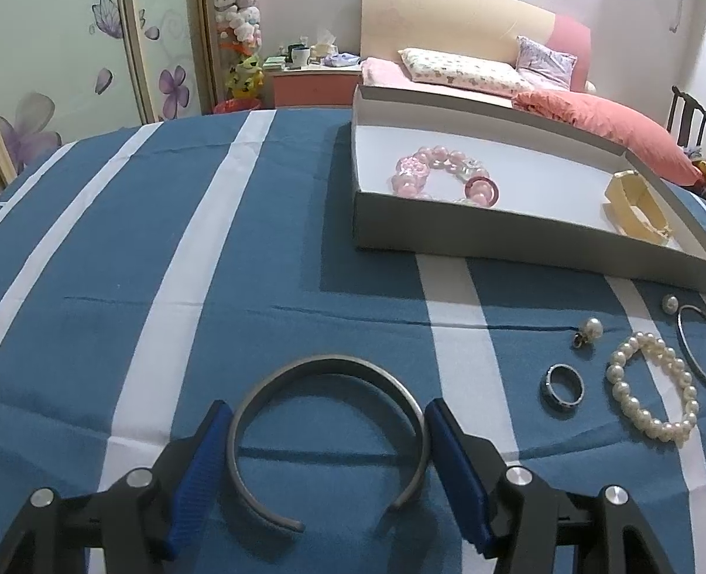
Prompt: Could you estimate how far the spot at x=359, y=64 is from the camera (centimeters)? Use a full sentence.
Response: The distance from the camera to the spot at x=359, y=64 is 168.8 cm.

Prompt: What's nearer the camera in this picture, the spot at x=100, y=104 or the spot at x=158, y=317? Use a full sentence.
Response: Between the spot at x=100, y=104 and the spot at x=158, y=317, the one more in the foreground is the spot at x=158, y=317.

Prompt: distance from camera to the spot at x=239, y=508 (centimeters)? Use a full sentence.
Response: The distance from the camera to the spot at x=239, y=508 is 9.8 cm.

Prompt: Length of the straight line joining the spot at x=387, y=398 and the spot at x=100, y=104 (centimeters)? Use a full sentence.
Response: From the spot at x=387, y=398 to the spot at x=100, y=104 it is 128.9 cm.

